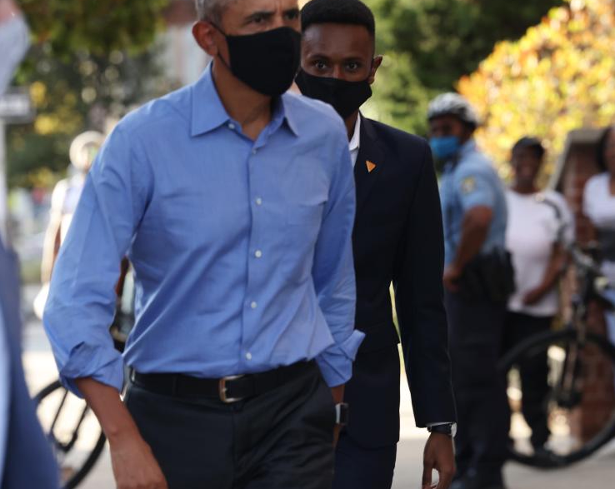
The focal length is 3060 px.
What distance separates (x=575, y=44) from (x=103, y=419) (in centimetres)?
2293

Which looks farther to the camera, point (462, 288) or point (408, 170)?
point (462, 288)

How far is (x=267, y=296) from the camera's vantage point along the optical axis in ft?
23.1

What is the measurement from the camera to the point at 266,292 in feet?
23.2

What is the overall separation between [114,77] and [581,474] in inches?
2228

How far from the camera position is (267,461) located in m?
7.18

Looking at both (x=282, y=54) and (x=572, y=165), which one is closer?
(x=282, y=54)

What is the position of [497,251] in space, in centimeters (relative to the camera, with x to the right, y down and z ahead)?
(99, 3, 1595)

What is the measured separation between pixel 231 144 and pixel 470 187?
28.4ft

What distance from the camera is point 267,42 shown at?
23.6 feet

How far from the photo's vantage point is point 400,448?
1875cm

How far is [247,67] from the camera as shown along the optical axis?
7.23 m

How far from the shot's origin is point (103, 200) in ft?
22.5

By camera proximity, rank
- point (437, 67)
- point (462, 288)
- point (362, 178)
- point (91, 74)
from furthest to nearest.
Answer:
point (91, 74) → point (437, 67) → point (462, 288) → point (362, 178)

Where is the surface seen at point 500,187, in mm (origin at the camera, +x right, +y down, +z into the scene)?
(1007, -300, 15972)

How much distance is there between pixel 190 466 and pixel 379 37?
124 feet

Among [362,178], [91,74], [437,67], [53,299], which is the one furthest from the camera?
[91,74]

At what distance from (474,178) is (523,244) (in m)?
1.96

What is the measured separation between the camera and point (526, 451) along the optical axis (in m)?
18.2

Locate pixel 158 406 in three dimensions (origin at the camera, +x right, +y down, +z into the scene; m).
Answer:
(-0.35, 0.38, 7.13)

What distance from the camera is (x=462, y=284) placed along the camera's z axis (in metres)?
16.1

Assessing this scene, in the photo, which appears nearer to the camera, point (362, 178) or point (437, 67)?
point (362, 178)

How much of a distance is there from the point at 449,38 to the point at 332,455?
37603mm
